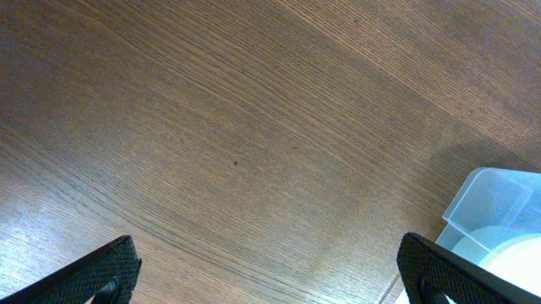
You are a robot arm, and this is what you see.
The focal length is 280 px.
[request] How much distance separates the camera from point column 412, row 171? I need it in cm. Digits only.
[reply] 29.6
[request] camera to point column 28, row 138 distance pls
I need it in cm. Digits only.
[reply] 26.9
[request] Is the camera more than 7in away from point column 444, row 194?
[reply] Yes
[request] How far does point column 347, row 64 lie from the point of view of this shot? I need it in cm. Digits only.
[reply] 27.6
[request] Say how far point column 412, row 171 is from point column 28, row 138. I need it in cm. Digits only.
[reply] 39.5
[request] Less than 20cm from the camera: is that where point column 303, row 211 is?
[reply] No
